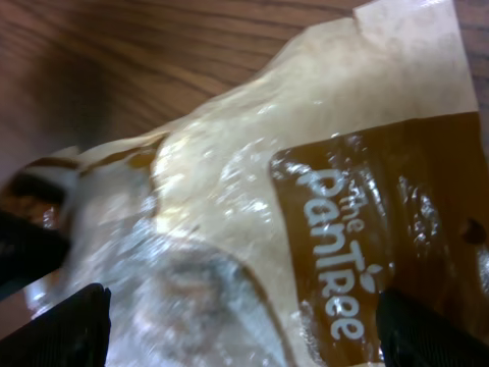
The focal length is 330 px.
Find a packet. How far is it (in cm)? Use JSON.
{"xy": [299, 200], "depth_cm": 10.9}
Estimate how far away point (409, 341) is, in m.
0.08
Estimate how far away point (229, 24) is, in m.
0.14
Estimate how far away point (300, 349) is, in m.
0.11
